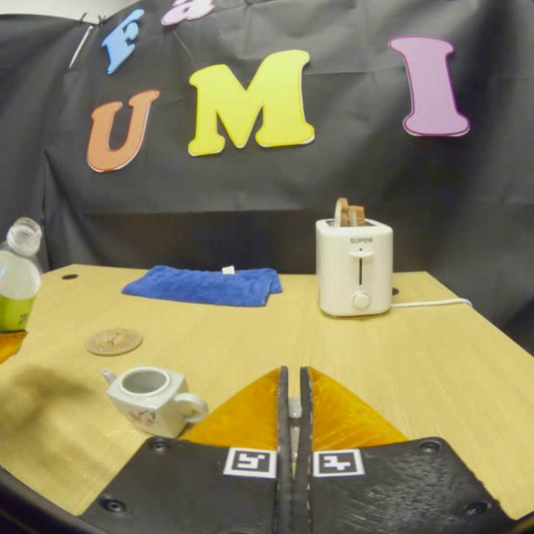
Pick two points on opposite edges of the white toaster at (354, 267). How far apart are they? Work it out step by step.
Actual size ≈ 12.8 cm
Edge pixels: (316, 267), (391, 267)
Size in the image = 391 − 316 = 75 px
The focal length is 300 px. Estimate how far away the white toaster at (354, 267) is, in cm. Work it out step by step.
Depth = focal length × actual size ÷ size in the image = 300 × 12.8 ÷ 75 = 51.2 cm
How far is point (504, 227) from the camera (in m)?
0.63
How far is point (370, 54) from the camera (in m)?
0.60
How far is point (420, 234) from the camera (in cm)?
72.2
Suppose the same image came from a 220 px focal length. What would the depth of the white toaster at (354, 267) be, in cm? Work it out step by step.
Depth = focal length × actual size ÷ size in the image = 220 × 12.8 ÷ 75 = 37.5 cm
